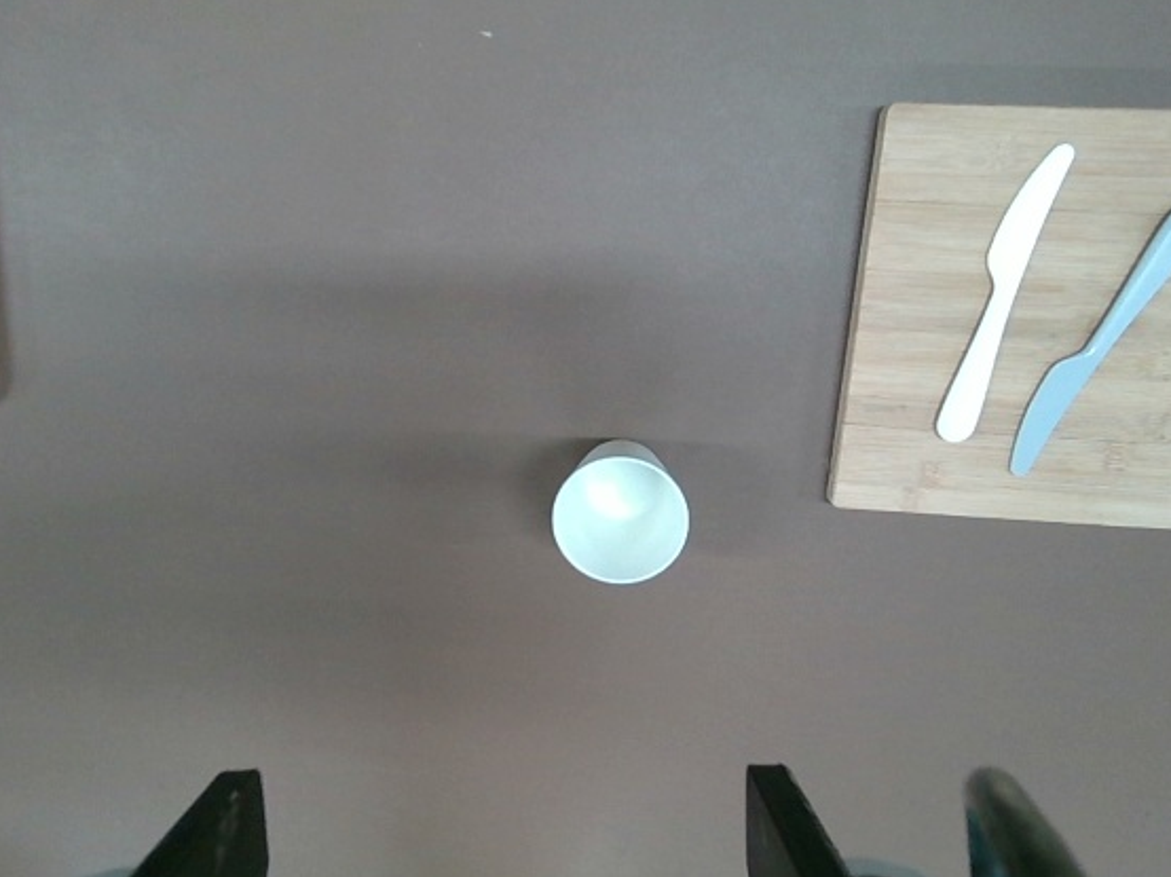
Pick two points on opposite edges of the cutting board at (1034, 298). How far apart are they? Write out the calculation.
Actual span ≈ 24.0 cm
Opposite edges: (1029, 518), (1040, 108)
Apparent span = √((1040 − 1029)² + (518 − 108)²) = 410 px
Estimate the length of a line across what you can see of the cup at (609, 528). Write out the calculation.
Actual span ≈ 7.8 cm
Opposite edges: (573, 565), (666, 472)
Apparent span = √((666 − 573)² + (565 − 472)²) = 132 px
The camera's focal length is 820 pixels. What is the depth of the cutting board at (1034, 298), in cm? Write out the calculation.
Distance from the camera = focal length × actual span / apparent span = 820 × 24.0 / 410 = 48.0 cm
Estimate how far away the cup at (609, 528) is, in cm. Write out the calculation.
Distance from the camera = focal length × actual span / apparent span = 820 × 7.8 / 132 = 48.5 cm
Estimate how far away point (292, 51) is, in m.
0.482
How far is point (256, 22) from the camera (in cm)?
47.9
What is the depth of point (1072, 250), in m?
0.468
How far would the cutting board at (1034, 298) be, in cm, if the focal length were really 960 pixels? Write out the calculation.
Distance from the camera = focal length × actual span / apparent span = 960 × 24.0 / 410 = 56.2 cm
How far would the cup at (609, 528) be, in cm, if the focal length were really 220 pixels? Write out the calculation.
Distance from the camera = focal length × actual span / apparent span = 220 × 7.8 / 132 = 13.0 cm
